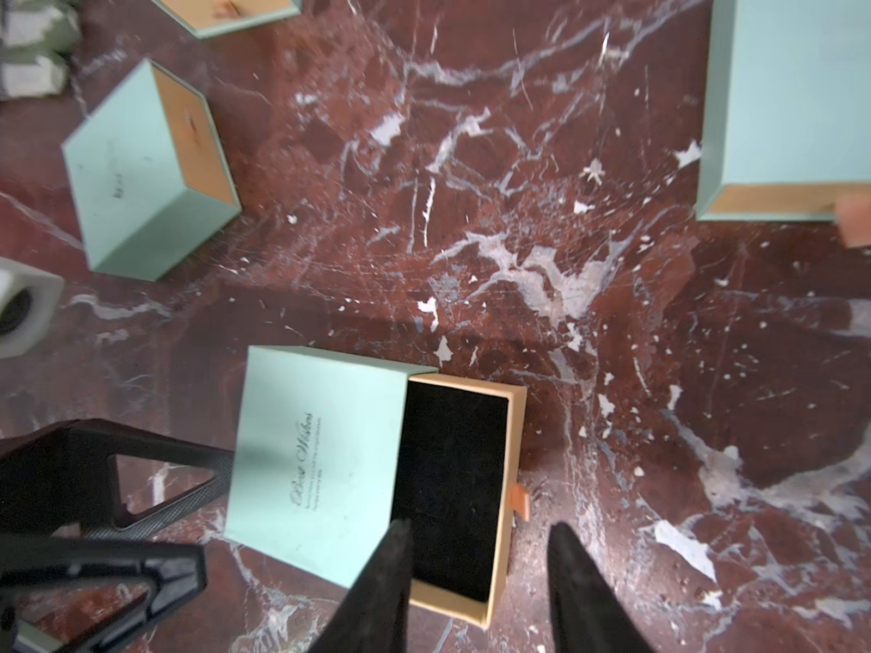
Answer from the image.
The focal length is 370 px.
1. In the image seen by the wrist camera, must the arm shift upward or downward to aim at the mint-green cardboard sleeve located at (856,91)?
up
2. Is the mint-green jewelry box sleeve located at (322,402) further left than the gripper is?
Yes.
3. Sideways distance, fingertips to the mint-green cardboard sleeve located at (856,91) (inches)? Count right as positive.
4.7
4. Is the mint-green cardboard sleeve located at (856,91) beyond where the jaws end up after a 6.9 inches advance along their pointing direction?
No.
